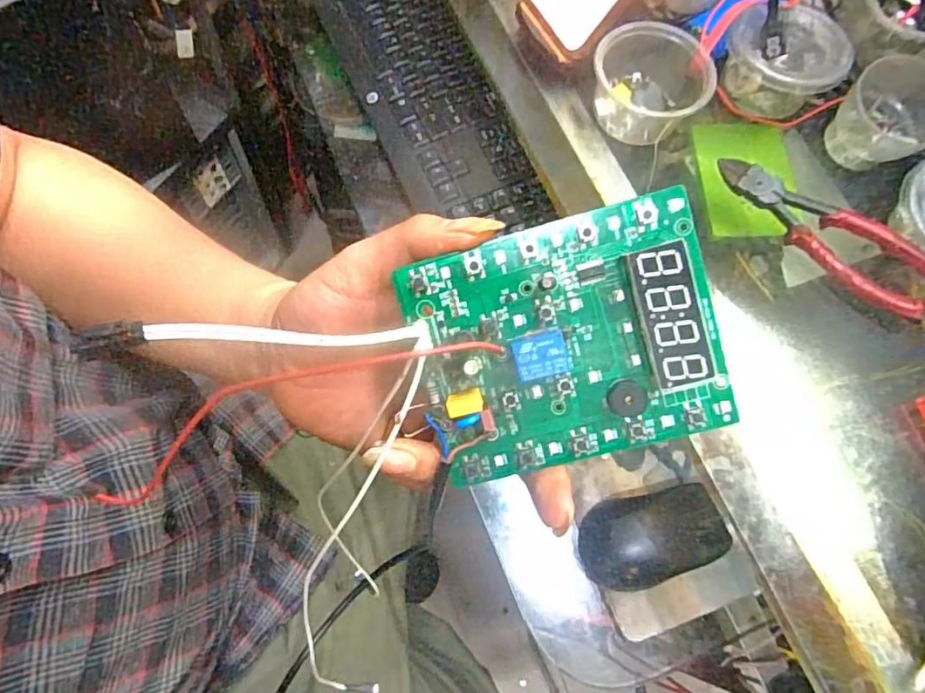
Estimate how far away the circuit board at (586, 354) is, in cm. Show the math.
Opposite edges: (425, 381), (713, 308)
Actual size ≈ 11.1 cm
Size in pixels = √((713 - 425)² + (381 - 308)²) = 297 px
Focal length ≈ 580 px
Distance = focal length · actual size / size in pixels = 580 · 11.1 / 297 = 21.7 cm
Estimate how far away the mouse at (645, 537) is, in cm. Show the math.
Opposite edges: (579, 559), (720, 512)
Actual size ≈ 10.7 cm
Size in pixels = √((720 - 579)² + (559 - 512)²) = 149 px
Distance = focal length · actual size / size in pixels = 580 · 10.7 / 149 = 41.7 cm
